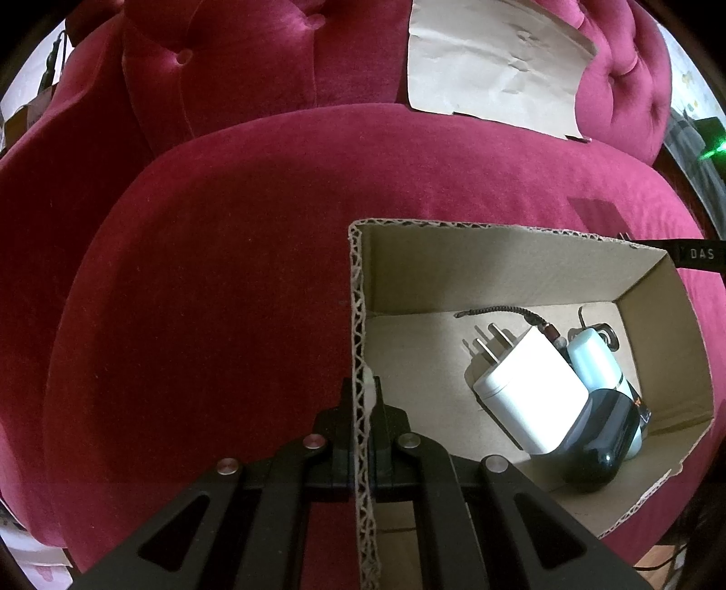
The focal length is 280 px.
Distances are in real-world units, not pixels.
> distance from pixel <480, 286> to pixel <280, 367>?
4 in
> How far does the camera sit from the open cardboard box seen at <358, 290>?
3 in
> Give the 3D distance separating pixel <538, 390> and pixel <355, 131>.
11 in
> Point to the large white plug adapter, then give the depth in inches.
<528, 390>, 4 in
